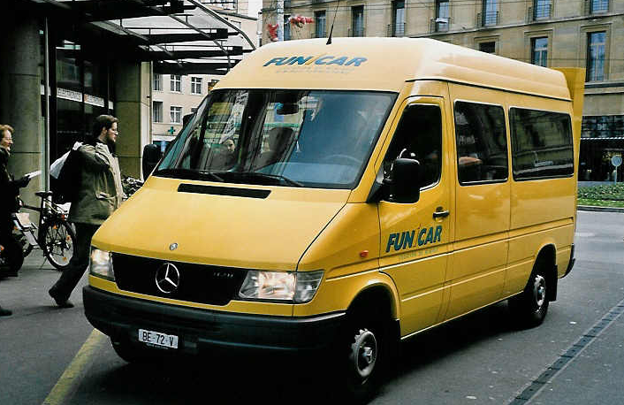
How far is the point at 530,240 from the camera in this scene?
7.65 metres

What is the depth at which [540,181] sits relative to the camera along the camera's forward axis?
308 inches

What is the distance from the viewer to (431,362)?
21.1 ft

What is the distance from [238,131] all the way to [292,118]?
40 cm

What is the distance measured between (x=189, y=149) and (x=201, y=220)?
107cm

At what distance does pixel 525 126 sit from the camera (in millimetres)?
7554

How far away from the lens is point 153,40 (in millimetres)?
17588

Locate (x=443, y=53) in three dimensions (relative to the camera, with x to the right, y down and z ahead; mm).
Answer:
(993, -1127, 6234)

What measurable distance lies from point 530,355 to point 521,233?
45.3 inches

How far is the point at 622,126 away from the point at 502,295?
39.5 m

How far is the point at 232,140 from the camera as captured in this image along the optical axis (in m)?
5.77

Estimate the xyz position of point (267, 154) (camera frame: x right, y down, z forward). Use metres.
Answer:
(-0.30, -0.32, 5.50)

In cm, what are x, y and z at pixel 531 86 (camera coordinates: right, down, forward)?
(209, -111, 784)

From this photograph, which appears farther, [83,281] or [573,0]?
[573,0]

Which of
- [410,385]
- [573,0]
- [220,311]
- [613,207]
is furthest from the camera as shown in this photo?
[573,0]

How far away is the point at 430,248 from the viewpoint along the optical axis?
230 inches

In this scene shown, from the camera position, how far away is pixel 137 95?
19.8 meters

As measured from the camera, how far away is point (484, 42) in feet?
163

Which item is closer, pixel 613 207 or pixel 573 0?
pixel 613 207

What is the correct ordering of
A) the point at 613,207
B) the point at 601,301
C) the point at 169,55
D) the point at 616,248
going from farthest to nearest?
the point at 613,207 > the point at 169,55 > the point at 616,248 > the point at 601,301

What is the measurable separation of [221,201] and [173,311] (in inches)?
30.2

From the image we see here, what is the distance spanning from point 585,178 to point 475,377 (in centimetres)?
4220

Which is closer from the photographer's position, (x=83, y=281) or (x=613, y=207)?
(x=83, y=281)
